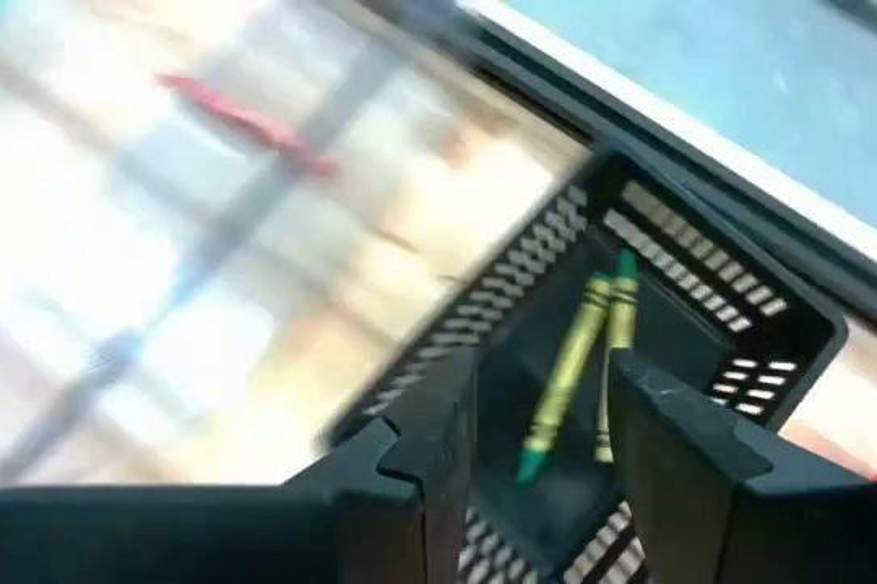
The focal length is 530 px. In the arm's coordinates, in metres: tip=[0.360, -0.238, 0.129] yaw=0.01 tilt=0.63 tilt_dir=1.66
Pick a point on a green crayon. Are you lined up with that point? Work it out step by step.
Green crayon: at (567, 370)
Spot straight below the gripper: (542, 409)
Error right in the image ≈ 0.011 m
Error up in the image ≈ 0.016 m
Image right, in the arm's axes = (cos(yaw), sin(yaw)) = (cos(0.01), sin(0.01)) = (1.000, 0.010)
Image up, in the arm's axes = (-sin(yaw), cos(yaw)) = (-0.010, 1.000)
Move = error right · image right + error up · image up = 0.011 · (1.000, 0.010) + 0.016 · (-0.010, 1.000) = (0.011, 0.016) m
New position = tip + move = (0.360, -0.238) + (0.011, 0.016) = (0.371, -0.222) m
Length of the move = √(0.011² + 0.016²) = 0.019 m
Lined up (within 0.02 m)? 0.019 < 0.02, so yes
